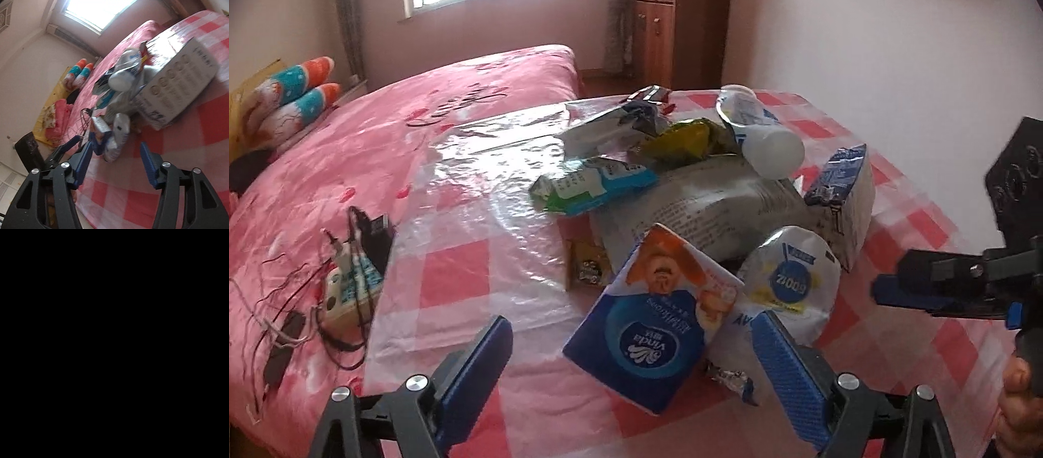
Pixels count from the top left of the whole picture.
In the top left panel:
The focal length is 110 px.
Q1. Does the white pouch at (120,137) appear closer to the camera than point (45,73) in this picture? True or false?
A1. true

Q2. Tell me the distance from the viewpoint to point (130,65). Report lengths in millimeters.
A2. 163 millimeters

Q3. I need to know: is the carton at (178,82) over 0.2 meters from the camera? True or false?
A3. false

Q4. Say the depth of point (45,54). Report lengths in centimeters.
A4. 209.4 centimeters

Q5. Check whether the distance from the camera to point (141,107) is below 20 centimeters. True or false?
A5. true

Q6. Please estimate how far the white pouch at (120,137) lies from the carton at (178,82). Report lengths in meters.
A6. 0.104 meters

